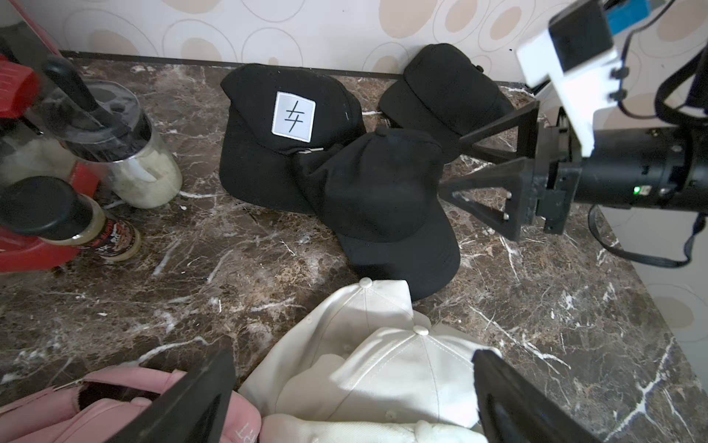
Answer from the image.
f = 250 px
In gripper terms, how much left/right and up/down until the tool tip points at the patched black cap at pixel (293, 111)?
2.8 inches to the left; 2.4 inches up.
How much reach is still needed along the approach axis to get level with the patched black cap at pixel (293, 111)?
Approx. 10.8 inches.
